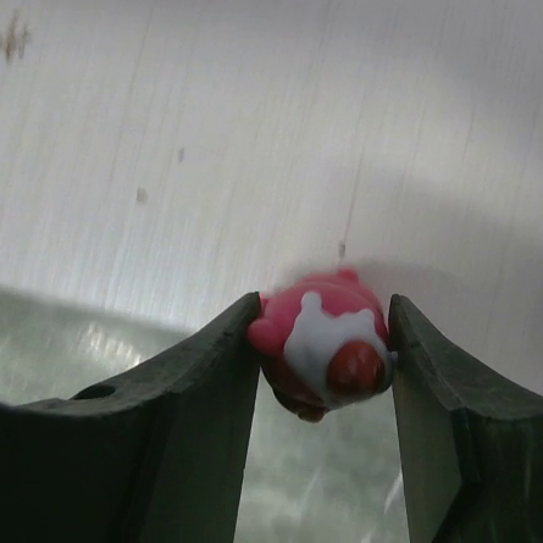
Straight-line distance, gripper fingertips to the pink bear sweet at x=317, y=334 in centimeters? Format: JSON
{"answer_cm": 3.3}
